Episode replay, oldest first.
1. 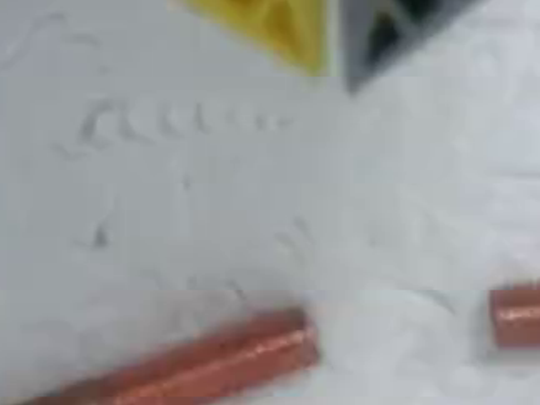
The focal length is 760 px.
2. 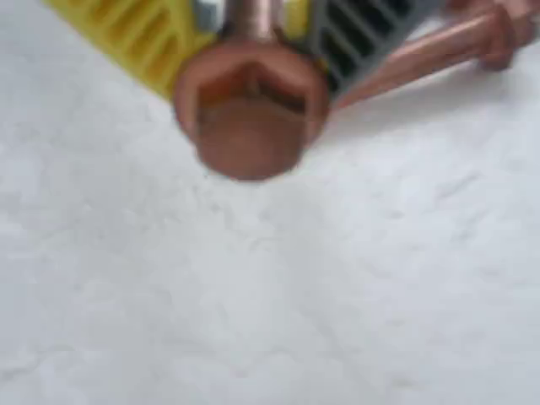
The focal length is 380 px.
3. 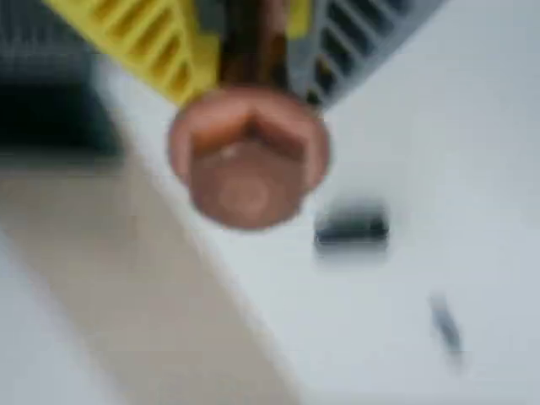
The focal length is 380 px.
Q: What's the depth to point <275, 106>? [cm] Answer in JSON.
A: {"estimate_cm": 5.8}
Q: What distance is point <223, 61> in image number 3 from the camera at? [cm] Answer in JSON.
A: {"estimate_cm": 8.2}
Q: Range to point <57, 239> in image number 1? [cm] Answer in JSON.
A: {"estimate_cm": 15.5}
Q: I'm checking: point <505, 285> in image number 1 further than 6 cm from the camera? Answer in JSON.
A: {"estimate": true}
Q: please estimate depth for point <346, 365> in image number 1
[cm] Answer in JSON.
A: {"estimate_cm": 14.7}
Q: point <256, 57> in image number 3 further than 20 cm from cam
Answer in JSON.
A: {"estimate": false}
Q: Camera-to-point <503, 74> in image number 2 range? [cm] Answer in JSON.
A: {"estimate_cm": 16.2}
